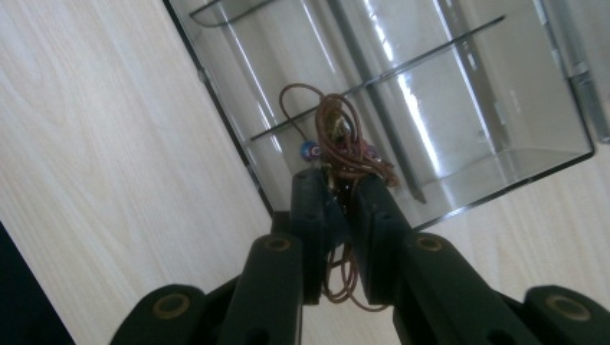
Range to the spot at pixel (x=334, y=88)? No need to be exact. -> 0.16 m
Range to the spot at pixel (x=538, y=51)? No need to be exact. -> 0.15 m
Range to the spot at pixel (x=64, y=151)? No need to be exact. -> 0.17 m
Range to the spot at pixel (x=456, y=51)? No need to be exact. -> 0.16 m
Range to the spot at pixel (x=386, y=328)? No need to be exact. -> 0.19 m
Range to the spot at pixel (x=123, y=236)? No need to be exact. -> 0.18 m
